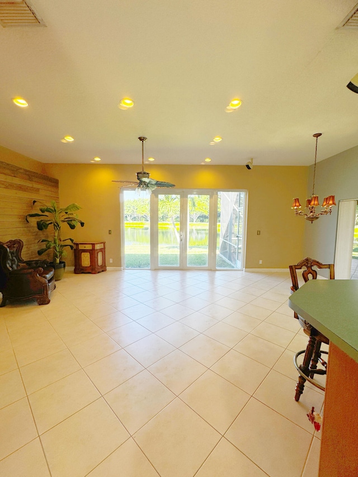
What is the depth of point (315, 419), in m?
1.228
